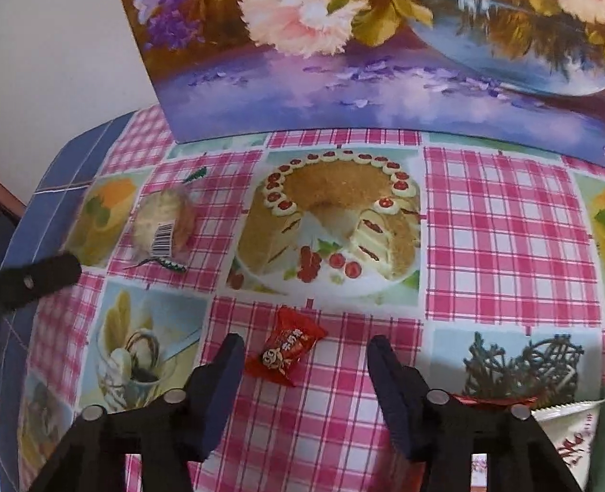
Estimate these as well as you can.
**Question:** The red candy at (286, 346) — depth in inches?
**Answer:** 5 inches

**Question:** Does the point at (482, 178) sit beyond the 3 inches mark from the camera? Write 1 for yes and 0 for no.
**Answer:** 1

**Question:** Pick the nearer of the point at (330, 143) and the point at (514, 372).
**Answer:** the point at (514, 372)

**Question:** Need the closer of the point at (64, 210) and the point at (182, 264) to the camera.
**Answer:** the point at (182, 264)

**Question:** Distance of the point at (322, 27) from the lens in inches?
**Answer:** 6 inches

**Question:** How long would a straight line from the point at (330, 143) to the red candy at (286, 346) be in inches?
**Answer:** 6 inches

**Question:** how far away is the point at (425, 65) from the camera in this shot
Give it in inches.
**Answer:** 6 inches

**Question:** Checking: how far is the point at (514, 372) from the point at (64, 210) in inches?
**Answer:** 19 inches

